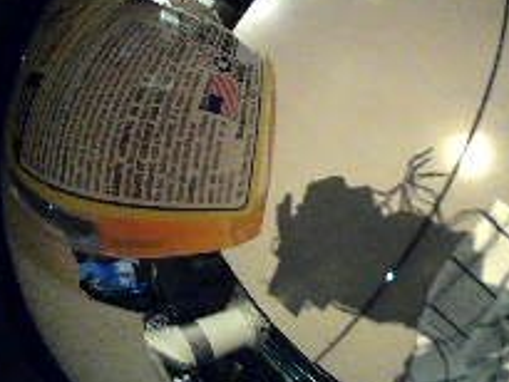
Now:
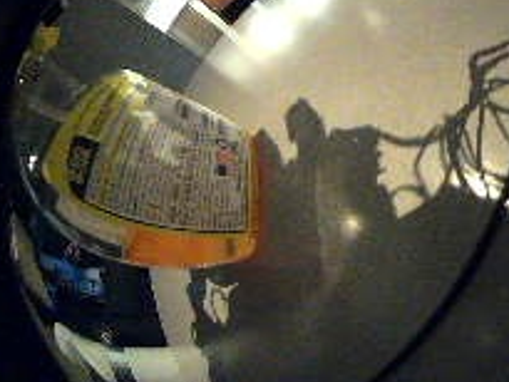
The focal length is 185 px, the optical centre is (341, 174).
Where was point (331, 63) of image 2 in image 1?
[383, 114]
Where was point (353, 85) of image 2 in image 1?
[397, 132]
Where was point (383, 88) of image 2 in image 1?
[410, 136]
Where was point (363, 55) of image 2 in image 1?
[400, 114]
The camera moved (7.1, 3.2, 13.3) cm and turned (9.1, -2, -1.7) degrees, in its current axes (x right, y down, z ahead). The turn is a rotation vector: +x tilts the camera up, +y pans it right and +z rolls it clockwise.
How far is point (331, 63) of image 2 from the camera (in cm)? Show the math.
Same point in image 1: (383, 114)
Lens distortion: too large to triangulate
Depth: about 10.7 cm
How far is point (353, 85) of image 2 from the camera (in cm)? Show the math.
Same point in image 1: (397, 132)
Lens distortion: too large to triangulate
Depth: about 9.0 cm
